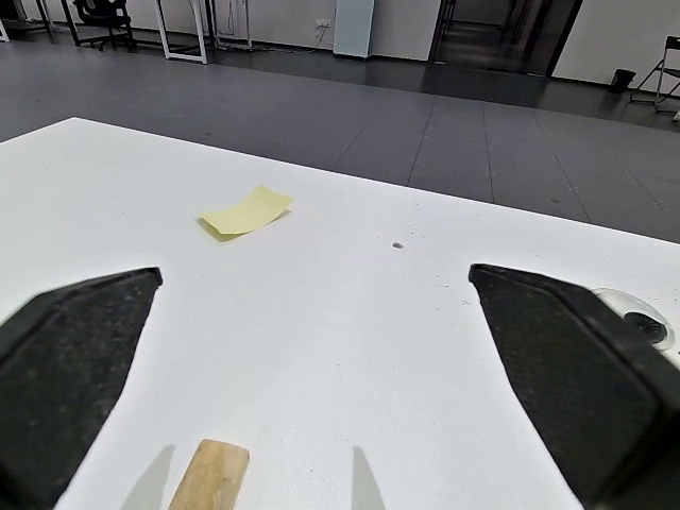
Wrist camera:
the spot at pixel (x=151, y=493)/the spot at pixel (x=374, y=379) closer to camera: The spot at pixel (x=151, y=493).
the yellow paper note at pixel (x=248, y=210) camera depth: 0.37 m.
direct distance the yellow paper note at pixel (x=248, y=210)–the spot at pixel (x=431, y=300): 0.23 m.
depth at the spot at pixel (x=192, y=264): 0.30 m.
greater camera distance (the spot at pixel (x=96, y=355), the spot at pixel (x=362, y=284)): The spot at pixel (x=362, y=284).
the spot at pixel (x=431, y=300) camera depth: 0.28 m.
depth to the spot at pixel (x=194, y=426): 0.19 m.
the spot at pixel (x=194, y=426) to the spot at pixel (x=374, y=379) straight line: 0.11 m.
